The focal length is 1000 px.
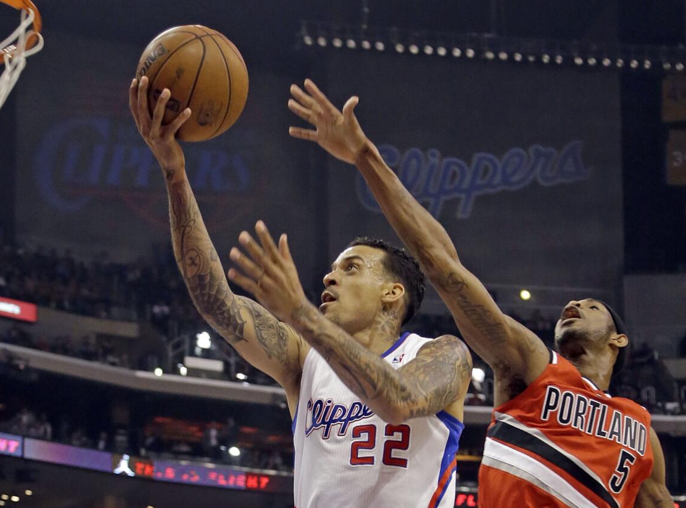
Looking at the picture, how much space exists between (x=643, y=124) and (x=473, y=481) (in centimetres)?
933

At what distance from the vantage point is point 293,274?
2642 millimetres

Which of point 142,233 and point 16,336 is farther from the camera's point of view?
point 142,233

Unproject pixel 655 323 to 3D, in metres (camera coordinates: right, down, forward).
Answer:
(7.14, 1.58, 22.93)

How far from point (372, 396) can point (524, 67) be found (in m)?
21.9

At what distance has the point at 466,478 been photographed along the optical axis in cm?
2116

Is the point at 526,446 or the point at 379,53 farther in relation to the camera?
the point at 379,53

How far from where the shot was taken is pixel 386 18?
22.7 metres

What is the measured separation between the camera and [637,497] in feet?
14.4

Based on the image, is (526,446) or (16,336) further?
(16,336)

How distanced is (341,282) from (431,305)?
19577 mm

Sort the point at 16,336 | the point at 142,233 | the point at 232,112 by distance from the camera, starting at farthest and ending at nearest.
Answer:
the point at 142,233 → the point at 16,336 → the point at 232,112

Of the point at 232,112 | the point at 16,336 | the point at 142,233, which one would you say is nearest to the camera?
the point at 232,112

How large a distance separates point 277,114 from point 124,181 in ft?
13.2

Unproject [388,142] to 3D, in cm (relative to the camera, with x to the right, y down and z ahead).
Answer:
(106, -257, 2323)

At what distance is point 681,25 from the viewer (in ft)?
75.0

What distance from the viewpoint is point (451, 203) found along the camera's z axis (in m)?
23.4

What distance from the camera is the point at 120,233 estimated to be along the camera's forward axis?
22.9 metres

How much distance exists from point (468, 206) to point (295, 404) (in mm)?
20226

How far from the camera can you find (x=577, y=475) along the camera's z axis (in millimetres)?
3853

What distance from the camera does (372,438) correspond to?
10.5 feet

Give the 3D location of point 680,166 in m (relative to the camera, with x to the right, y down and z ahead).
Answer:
(7.71, -1.99, 22.93)

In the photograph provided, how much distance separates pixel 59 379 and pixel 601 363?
678 inches
